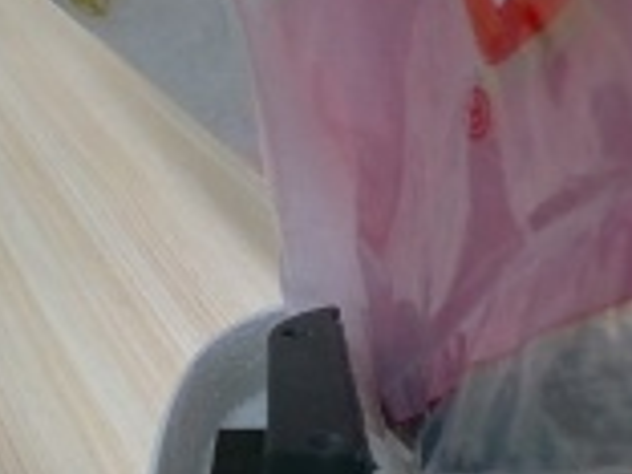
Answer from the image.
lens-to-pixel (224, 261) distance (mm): 298
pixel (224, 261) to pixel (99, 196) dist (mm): 65
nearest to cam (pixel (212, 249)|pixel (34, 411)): pixel (34, 411)
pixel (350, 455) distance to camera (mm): 76
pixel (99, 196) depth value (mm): 332
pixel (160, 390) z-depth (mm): 261
